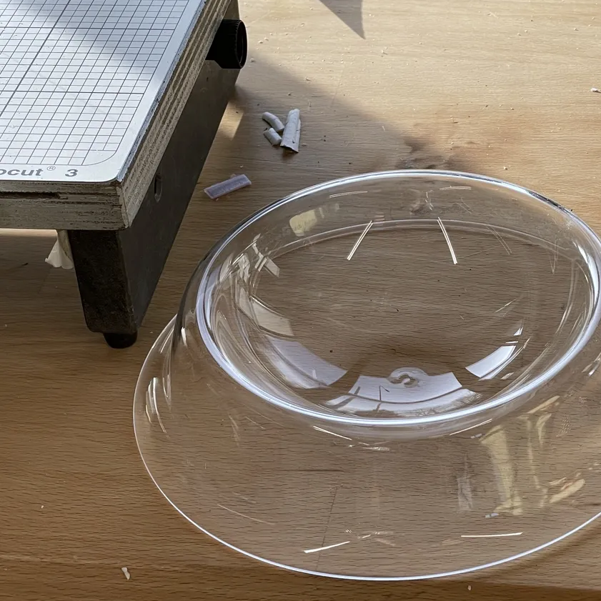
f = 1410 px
[request] For real, which is bigger: the bowl's inner dome at pixel <399, 314> or the small plastic offcut at pixel <227, 186>?
[reply] the bowl's inner dome
[request] Planning a pinch grasp on the small plastic offcut at pixel <227, 186>: how wide is it?
[reply] about 0.008 meters
[request] For this image, determine the depth of the small plastic offcut at pixel <227, 186>.
[reply] about 0.863 meters
[request] Depth of the bowl's inner dome at pixel <399, 314> from the viewer?
[reply] about 0.802 meters
